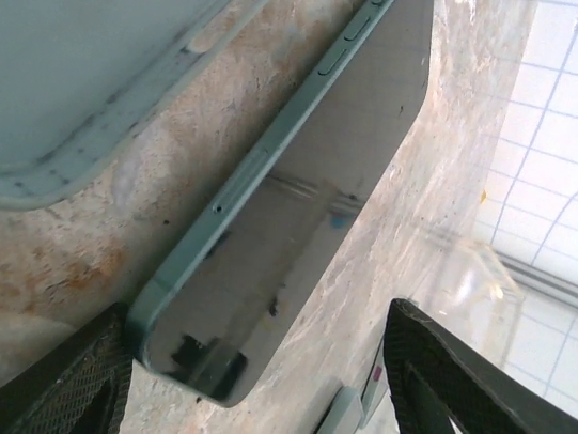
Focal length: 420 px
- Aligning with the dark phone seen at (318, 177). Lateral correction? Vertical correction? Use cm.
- To point right at the dark phone, I need to shift 1.9 centimeters to the right and 1.5 centimeters up.
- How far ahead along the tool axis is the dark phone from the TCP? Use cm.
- The axial distance from the jaws to the dark phone is 4.4 centimeters.
